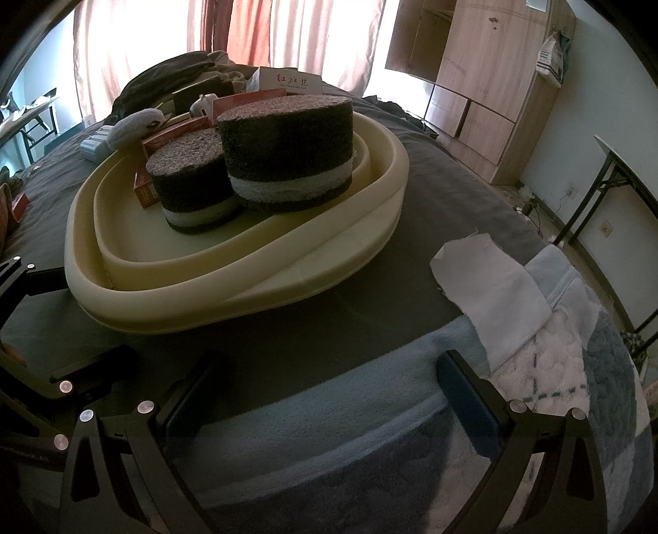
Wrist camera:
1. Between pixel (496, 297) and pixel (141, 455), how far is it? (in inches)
7.1 inches
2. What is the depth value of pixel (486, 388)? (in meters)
0.075 meters
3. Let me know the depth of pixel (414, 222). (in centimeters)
17.2 centimeters
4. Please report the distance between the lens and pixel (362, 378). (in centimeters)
10.5 centimeters
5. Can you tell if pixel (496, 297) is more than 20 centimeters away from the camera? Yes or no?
no
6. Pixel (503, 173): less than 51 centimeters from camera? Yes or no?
no
